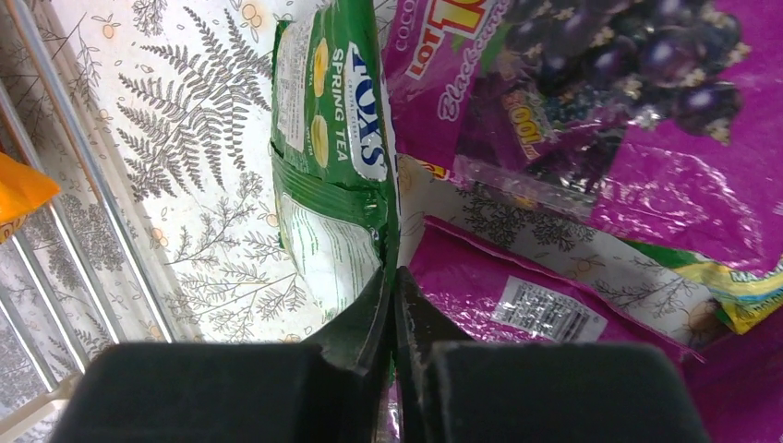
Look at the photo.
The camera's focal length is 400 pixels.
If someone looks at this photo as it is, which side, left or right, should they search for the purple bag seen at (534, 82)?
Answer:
Right.
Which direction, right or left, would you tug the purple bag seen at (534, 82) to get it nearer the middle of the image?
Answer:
Left.
